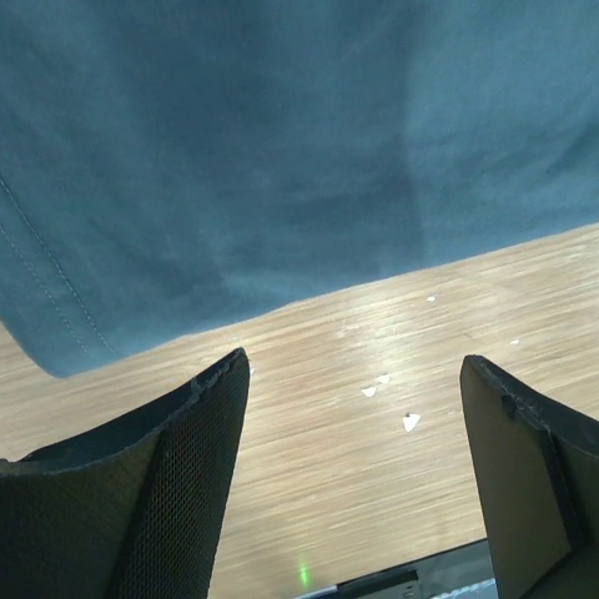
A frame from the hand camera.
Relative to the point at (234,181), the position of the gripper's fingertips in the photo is lower.
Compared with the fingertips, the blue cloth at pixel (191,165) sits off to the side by 47 millimeters left.
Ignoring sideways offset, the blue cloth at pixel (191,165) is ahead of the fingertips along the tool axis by 39 millimeters.
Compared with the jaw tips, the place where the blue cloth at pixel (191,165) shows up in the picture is higher.
